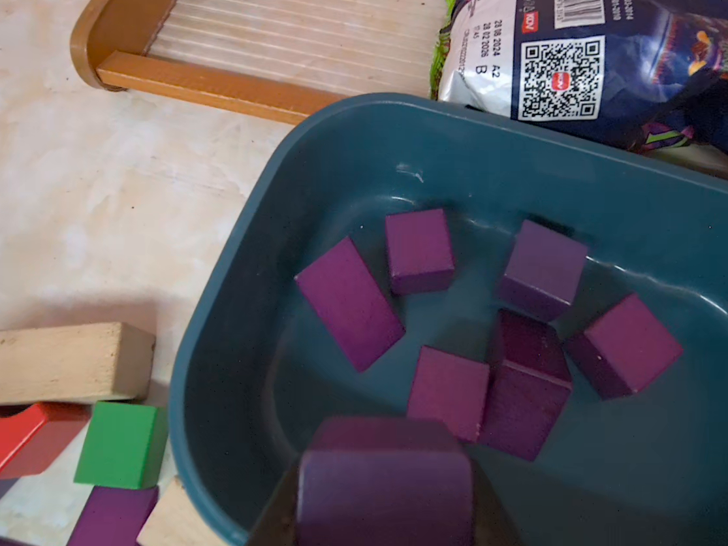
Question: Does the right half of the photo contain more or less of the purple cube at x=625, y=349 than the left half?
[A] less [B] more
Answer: [B] more

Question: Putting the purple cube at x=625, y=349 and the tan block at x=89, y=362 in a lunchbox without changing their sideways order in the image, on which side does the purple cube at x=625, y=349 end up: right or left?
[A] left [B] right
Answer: [B] right

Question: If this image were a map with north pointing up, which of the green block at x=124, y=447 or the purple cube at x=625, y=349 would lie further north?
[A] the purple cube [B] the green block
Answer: [A] the purple cube

